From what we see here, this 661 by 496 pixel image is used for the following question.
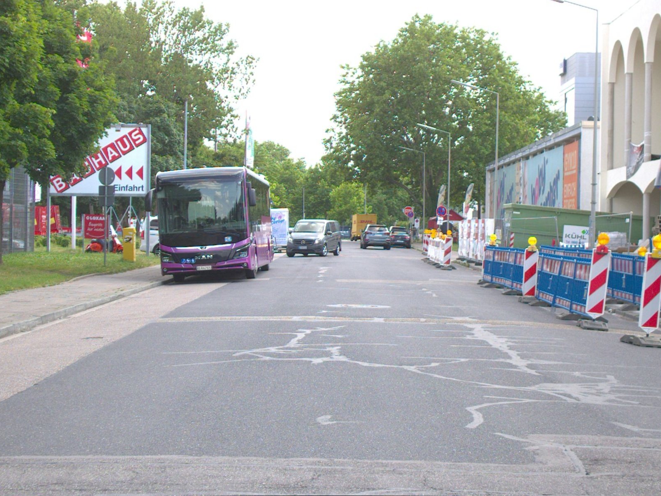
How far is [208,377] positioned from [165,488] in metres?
5.89

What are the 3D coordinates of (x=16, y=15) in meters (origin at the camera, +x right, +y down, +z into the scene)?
(-6.82, -5.00, 30.64)

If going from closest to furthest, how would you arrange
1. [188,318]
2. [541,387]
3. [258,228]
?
1. [541,387]
2. [188,318]
3. [258,228]

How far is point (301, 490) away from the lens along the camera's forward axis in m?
8.22

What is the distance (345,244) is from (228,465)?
203 ft

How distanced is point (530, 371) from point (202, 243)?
2463 centimetres

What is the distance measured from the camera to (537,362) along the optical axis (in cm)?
1630

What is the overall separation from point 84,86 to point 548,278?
1636 cm

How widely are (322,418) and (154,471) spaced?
2.64m

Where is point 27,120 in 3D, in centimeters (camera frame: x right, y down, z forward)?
(-734, -306, 3419)

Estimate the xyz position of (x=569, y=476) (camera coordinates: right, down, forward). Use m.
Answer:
(1.51, 1.43, 8.95)

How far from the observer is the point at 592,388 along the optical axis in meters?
14.0

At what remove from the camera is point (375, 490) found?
8313mm

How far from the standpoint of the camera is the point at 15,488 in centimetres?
814

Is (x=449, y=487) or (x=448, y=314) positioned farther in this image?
(x=448, y=314)

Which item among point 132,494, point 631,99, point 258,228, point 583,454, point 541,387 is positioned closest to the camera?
point 132,494

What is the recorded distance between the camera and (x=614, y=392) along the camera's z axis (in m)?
13.7

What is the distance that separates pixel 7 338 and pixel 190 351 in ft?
14.5

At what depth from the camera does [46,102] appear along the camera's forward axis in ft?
111

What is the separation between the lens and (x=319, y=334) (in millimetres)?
19255

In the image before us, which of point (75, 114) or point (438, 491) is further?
point (75, 114)

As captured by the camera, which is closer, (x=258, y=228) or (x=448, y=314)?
(x=448, y=314)

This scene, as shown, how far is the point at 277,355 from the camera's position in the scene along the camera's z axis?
16.2 metres
